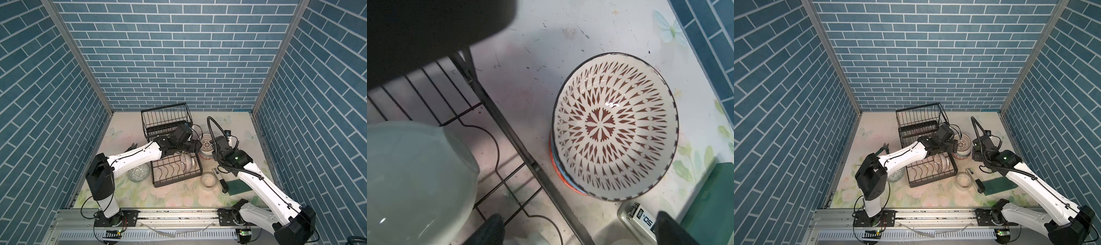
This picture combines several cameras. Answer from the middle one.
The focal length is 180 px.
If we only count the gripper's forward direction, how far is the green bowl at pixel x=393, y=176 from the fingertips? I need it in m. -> About 0.03 m.
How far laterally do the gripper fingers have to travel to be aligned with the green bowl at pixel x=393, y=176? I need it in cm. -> Left: 11 cm.
